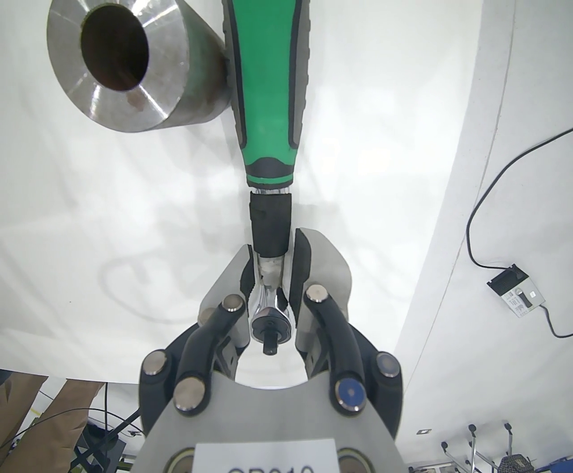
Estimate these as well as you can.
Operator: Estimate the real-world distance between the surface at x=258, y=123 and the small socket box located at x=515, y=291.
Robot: 117.5 centimeters
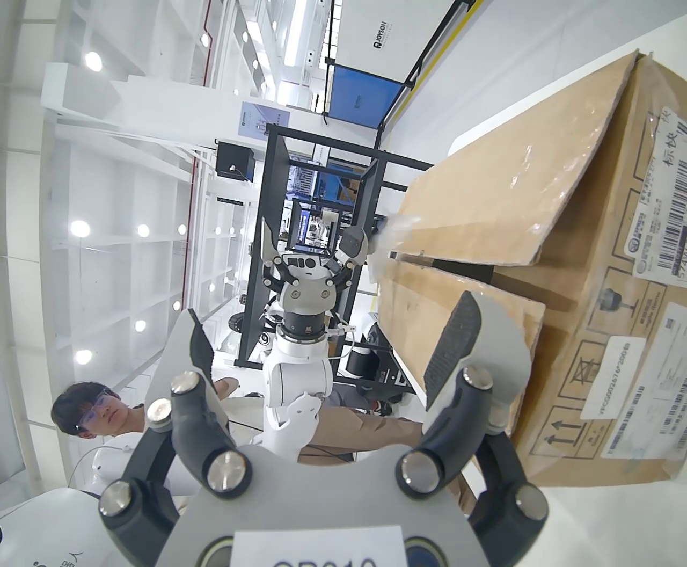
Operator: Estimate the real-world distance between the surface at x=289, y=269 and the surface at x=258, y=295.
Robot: 61.3 centimeters
